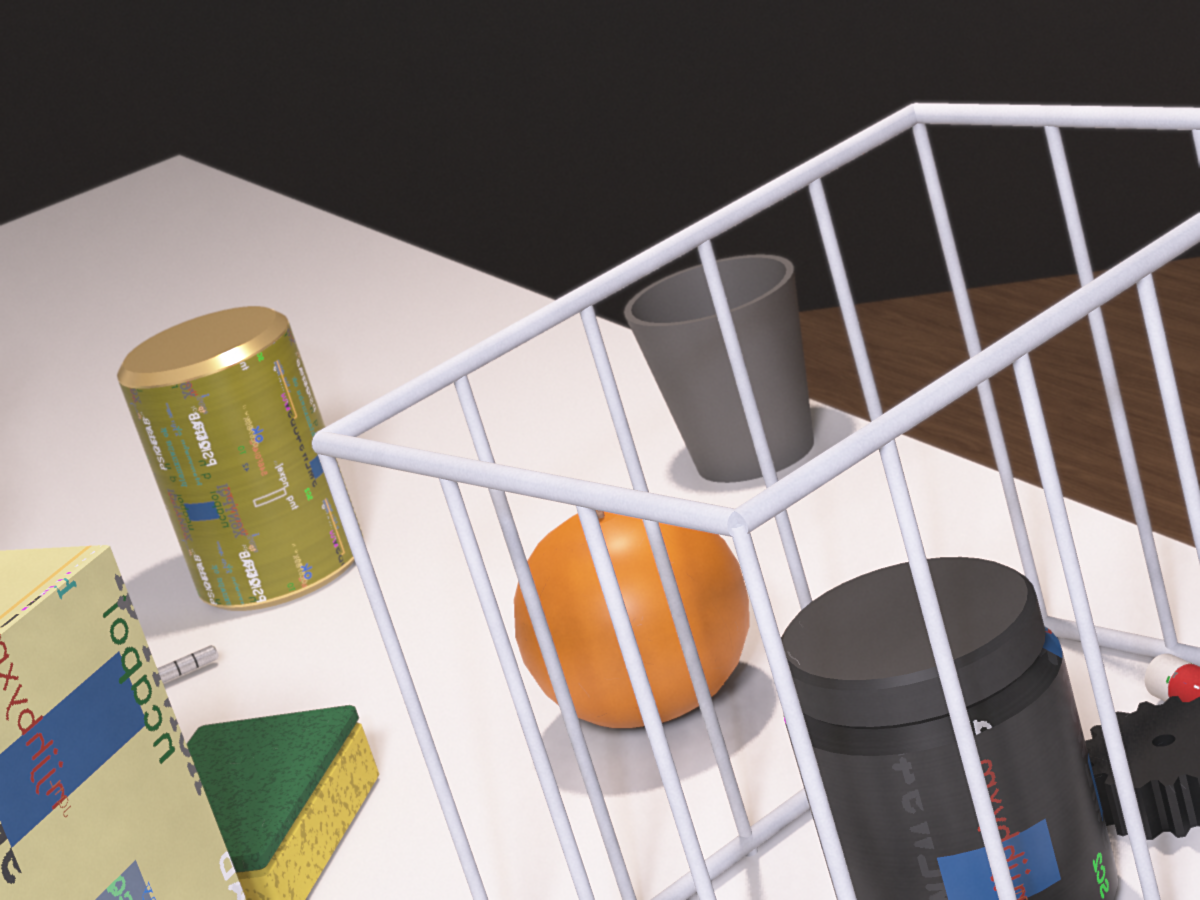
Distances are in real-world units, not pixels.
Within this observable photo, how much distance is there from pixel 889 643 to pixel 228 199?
114.4cm

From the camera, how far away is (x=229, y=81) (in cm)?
369.5

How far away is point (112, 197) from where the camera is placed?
74.90 inches

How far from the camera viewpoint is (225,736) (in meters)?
0.956

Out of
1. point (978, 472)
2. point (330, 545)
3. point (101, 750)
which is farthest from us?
point (330, 545)

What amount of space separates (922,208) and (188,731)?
2475 mm

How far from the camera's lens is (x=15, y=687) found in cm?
74.9

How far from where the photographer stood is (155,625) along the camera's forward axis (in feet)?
3.777

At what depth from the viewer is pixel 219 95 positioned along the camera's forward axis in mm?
3711

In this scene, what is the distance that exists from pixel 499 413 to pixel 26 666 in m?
0.536

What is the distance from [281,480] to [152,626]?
0.093 m

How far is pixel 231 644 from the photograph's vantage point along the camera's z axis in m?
1.109

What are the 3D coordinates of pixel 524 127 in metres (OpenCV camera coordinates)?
(-0.099, -0.421, 3.567)

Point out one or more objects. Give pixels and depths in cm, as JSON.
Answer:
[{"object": "cup", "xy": [707, 371], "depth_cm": 108.9}, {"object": "gear", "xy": [1154, 767], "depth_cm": 78.6}]

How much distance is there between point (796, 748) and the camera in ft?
2.024

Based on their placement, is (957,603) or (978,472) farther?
(978,472)

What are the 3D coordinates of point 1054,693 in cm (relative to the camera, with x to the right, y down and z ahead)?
(12.1, 6.5, 72.4)

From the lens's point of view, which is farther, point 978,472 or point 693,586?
point 978,472
